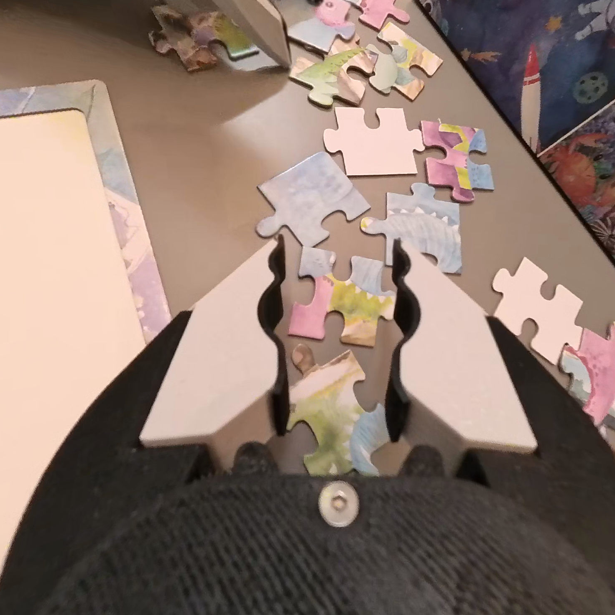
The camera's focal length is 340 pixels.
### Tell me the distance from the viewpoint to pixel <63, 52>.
179 mm

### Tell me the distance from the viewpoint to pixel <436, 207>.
191 mm

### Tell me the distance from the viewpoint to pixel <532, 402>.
67 mm

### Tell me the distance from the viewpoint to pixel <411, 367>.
76 mm

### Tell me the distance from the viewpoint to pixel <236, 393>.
75 mm

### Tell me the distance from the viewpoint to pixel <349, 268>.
181 mm

